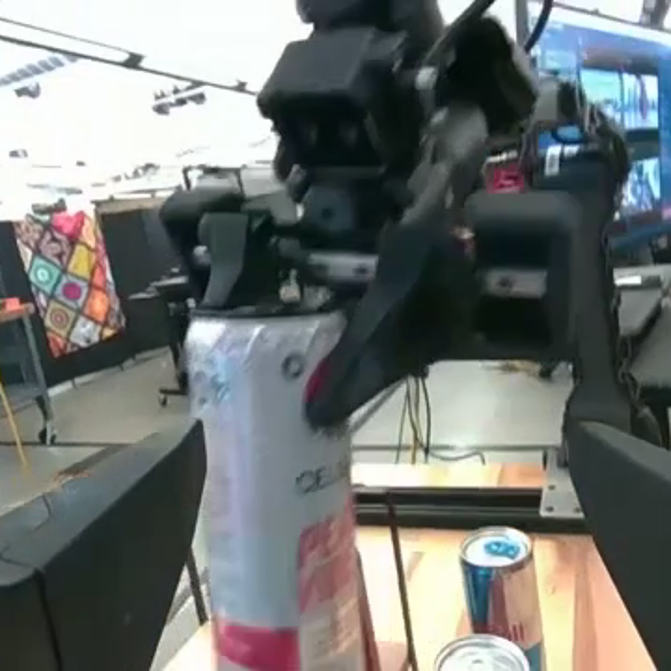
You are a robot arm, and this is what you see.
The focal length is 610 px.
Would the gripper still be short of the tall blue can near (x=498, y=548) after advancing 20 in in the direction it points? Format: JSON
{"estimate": false}
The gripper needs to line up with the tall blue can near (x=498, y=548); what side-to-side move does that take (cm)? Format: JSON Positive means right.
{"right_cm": 10.6}
